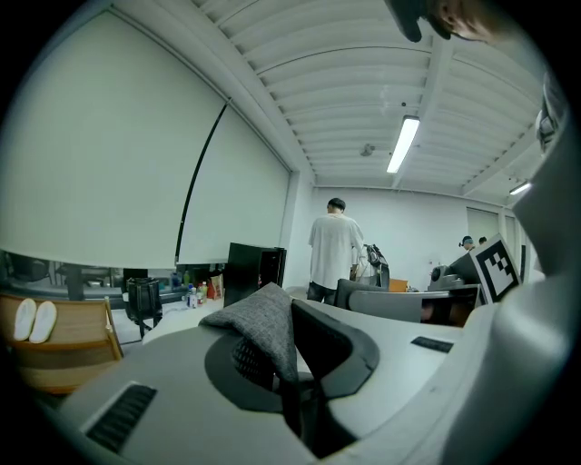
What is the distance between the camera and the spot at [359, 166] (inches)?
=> 101.8 in or so.
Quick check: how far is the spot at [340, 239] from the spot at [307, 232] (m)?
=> Straight line: 2.028 m.
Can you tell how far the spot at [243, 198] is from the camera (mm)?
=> About 1614 mm.
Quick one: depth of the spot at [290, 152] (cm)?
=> It's 211.3 cm away.
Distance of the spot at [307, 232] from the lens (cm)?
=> Somewhere near 328.5 cm.
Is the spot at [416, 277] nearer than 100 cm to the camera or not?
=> Nope.
